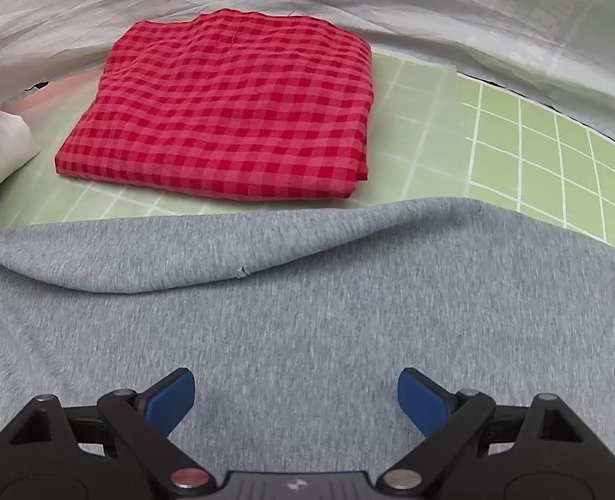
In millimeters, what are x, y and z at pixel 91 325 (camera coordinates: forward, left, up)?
(187, 130, -42)

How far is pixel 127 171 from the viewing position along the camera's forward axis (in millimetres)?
226

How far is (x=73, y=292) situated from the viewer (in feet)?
0.654

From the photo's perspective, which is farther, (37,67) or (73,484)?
(37,67)

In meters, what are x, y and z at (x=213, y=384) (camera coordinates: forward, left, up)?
(0.166, 0.046, -0.066)

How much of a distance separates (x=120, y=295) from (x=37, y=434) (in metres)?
0.137

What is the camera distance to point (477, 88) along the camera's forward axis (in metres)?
0.280

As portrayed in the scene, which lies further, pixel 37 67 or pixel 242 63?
pixel 37 67

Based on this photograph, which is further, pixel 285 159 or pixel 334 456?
pixel 285 159

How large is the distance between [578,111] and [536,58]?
0.065 meters

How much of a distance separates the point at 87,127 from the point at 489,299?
31.0 cm

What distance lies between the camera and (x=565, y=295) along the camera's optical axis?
0.177m

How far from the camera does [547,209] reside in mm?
210

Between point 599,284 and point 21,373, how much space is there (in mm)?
378

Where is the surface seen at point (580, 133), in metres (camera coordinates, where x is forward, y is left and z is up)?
(0.253, -0.252, 0.116)

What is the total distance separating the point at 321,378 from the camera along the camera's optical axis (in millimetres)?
165

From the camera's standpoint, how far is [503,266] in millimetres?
189

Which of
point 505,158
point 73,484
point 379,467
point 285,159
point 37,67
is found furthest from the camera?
point 37,67

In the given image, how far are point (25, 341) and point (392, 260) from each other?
0.240 m

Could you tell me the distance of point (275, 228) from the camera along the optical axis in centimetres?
19.9

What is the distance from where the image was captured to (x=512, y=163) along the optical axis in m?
0.231

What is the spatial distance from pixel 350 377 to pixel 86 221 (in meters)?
0.205

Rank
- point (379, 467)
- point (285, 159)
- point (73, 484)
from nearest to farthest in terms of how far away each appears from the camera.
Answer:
point (73, 484) < point (379, 467) < point (285, 159)
